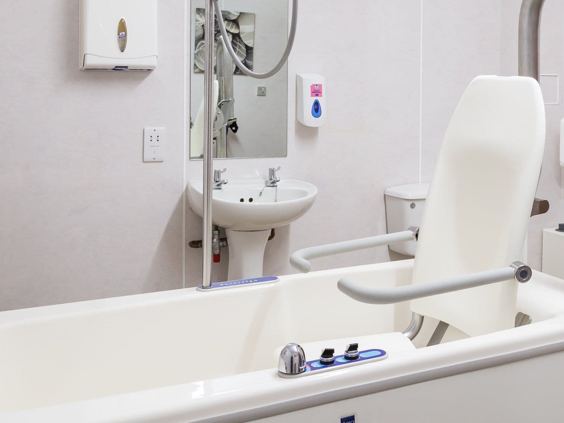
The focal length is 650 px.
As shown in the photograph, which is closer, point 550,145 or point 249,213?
point 249,213

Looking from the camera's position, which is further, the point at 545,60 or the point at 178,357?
the point at 545,60

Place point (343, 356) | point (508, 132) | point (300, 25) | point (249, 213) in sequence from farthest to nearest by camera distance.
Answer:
point (300, 25)
point (249, 213)
point (508, 132)
point (343, 356)

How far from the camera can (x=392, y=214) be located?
10.9 feet

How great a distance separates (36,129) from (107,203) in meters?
0.41

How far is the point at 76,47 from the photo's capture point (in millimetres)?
2752

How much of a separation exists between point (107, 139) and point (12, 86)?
0.41 m

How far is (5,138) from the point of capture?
8.85ft

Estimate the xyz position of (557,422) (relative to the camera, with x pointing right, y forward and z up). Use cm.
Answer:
(64, 147, -49)

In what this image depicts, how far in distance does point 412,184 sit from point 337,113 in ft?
1.90

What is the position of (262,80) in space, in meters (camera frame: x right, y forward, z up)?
(-0.09, 3.10, 0.63)

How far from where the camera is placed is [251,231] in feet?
9.19

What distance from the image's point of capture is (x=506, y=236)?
5.33 ft

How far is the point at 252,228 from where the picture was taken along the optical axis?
8.84 ft

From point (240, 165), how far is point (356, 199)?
646 millimetres

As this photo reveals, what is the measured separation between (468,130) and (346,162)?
146 centimetres

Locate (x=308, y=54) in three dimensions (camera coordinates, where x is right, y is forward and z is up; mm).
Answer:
(132, 3141, 765)

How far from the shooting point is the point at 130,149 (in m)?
2.89

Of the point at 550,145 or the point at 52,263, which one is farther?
the point at 550,145

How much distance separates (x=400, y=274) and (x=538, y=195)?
1.84 metres

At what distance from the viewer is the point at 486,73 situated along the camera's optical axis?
11.7 ft

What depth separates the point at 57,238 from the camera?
9.26 feet

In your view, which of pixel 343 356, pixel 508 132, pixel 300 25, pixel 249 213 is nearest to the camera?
pixel 343 356
